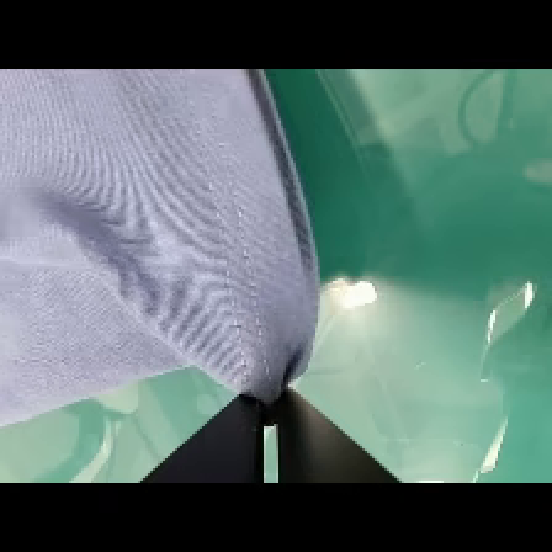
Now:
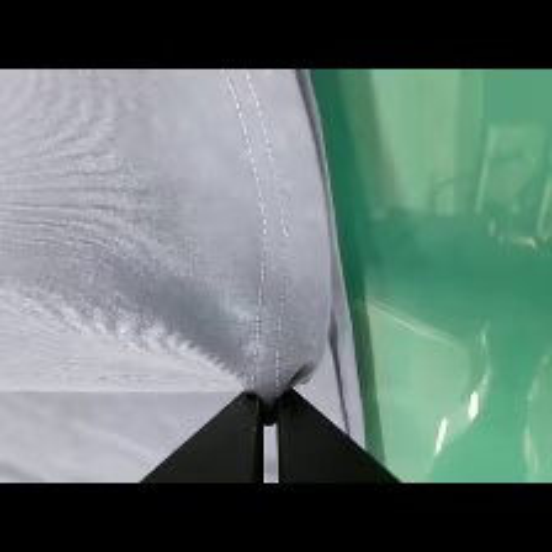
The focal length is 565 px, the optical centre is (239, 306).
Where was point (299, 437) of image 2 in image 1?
on the gripper
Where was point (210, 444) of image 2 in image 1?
on the gripper
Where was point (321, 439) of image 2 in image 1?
on the gripper
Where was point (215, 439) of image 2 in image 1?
on the gripper
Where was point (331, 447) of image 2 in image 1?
on the gripper
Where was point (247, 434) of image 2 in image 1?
on the gripper
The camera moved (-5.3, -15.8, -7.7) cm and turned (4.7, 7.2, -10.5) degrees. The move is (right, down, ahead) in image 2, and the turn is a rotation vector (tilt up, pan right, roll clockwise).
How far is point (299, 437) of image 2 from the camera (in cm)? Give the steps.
Same point in image 1: it moves with the camera, so can't triangulate
Depth ≈ 12.6 cm
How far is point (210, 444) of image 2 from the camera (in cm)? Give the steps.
Same point in image 1: it moves with the camera, so can't triangulate
Depth ≈ 12.3 cm
